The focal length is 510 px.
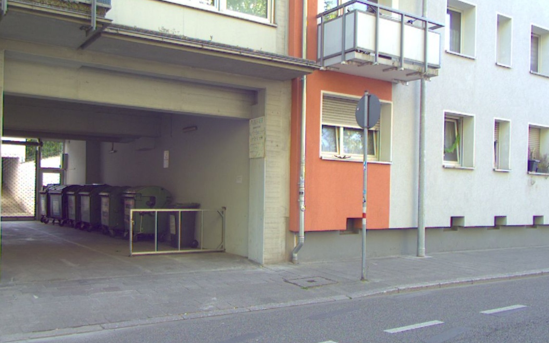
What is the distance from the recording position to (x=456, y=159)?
14198 mm

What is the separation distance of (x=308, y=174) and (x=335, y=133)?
1.49 m

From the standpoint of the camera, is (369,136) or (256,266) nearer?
(256,266)

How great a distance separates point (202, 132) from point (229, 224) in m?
2.41

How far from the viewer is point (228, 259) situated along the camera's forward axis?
9.80 meters

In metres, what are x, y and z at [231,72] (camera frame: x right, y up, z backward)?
(-0.84, 1.79, -9.68)

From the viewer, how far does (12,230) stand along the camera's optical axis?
13735 mm

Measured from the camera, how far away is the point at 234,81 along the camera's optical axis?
32.2 ft

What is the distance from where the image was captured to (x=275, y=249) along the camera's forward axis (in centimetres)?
1025

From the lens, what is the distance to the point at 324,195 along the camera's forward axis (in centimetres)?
1085

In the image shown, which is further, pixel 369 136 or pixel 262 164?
pixel 369 136

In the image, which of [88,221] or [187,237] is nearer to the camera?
[187,237]

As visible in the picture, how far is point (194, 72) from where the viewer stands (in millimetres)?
9175

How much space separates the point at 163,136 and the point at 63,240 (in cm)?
399

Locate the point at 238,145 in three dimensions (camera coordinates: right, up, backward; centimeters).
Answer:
(-80, 54, -1109)

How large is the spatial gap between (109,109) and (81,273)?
658 centimetres

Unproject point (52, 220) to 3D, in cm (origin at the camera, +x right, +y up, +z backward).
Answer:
(-818, -173, -1789)

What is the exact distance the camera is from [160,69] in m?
8.84

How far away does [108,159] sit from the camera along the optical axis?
1766 centimetres

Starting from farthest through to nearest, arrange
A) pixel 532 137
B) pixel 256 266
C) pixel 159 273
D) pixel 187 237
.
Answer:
pixel 532 137 > pixel 187 237 > pixel 256 266 > pixel 159 273

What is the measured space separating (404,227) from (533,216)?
221 inches

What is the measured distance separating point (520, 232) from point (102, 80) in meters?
12.8

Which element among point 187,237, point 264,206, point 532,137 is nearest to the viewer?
point 264,206
